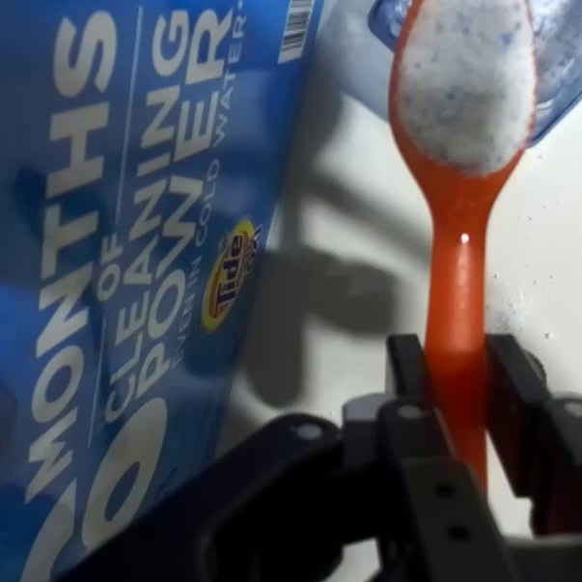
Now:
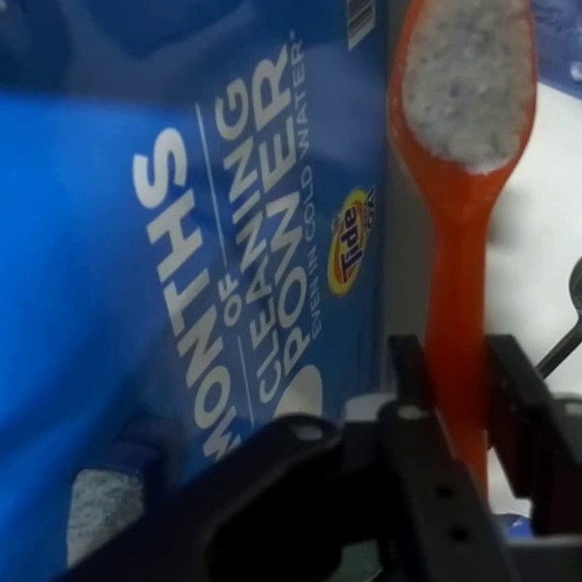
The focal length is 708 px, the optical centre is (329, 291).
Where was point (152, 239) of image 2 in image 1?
[53, 136]
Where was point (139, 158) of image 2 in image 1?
[67, 26]
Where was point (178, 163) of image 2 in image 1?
[104, 60]
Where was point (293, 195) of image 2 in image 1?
[197, 183]
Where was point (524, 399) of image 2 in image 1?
on the gripper
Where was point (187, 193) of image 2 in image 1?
[103, 104]
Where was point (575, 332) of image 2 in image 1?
hidden
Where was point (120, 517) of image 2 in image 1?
out of view
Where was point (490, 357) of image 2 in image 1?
on the gripper
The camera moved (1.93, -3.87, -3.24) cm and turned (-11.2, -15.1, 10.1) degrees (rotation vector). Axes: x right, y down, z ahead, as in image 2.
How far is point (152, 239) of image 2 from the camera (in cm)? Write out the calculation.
In image 1: (53, 136)
Lens distortion: small
Corrected for the turn = (53, 136) rotated by (11.2, 15.1, -10.1) degrees = (208, 35)
Shift in y = 35 - 239 = -204 px
Pixels from centre = 35 - 291 = -256 px
Depth = (focal length · move down - pixels from centre · move ahead) / shift = (708 · (-3.87) - (-256) · (-3.24)) / (-204) = (-2739.96 - 829.44) / (-204) = -3569.4 / (-204) = 17.5 cm
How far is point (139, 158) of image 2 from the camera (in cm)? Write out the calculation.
In image 1: (67, 26)
Lens distortion: small
Corrected for the turn = (67, 26) rotated by (11.2, 15.1, -10.1) degrees = (196, -83)
Shift in y = -83 - 158 = -241 px
Pixels from centre = -83 - 291 = -374 px
Depth = (focal length · move down - pixels from centre · move ahead) / shift = (708 · (-3.87) - (-374) · (-3.24)) / (-241) = (-2739.96 - 1211.76) / (-241) = -3951.72 / (-241) = 16.4 cm
